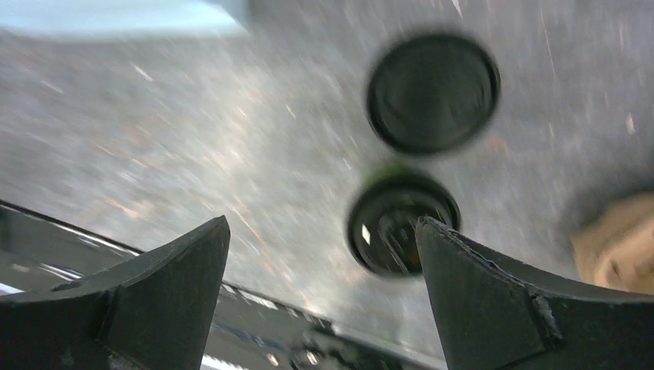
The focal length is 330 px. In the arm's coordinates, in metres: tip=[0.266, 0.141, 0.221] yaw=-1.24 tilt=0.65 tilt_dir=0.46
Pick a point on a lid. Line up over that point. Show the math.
Lid: pixel (434, 81)
Spot straight below the gripper: (344, 153)
Gap right in the image: about 0.063 m
Gap up in the image: about 0.066 m
Image right, in the arm's axes = (cos(yaw), sin(yaw)) = (cos(-1.24), sin(-1.24)) = (0.325, -0.946)
Image up, in the arm's axes = (-sin(yaw), cos(yaw)) = (0.946, 0.325)
Move = gap right * image right + gap up * image up = 0.063 * (0.325, -0.946) + 0.066 * (0.946, 0.325) = (0.083, -0.038) m
Goal = tip + move = (0.266, 0.141) + (0.083, -0.038) = (0.349, 0.103) m
Distance to move = sqrt(0.083^2 + (-0.038)^2) = 0.091 m
Lined up before the move (within 0.02 m)? 0.091 >= 0.02, so no
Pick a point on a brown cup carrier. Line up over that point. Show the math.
Brown cup carrier: pixel (614, 243)
Spot straight below the gripper: (344, 153)
Gap right in the image: about 0.237 m
Gap up in the image: about -0.065 m
Image right, in the arm's axes = (cos(yaw), sin(yaw)) = (cos(-1.24), sin(-1.24)) = (0.325, -0.946)
Image up, in the arm's axes = (-sin(yaw), cos(yaw)) = (0.946, 0.325)
Move = gap right * image right + gap up * image up = 0.237 * (0.325, -0.946) + (-0.065) * (0.946, 0.325) = (0.016, -0.245) m
Goal = tip + move = (0.266, 0.141) + (0.016, -0.245) = (0.282, -0.104) m
Distance to move = sqrt(0.016^2 + (-0.245)^2) = 0.246 m
Lined up before the move (within 0.02 m)? 0.246 >= 0.02, so no
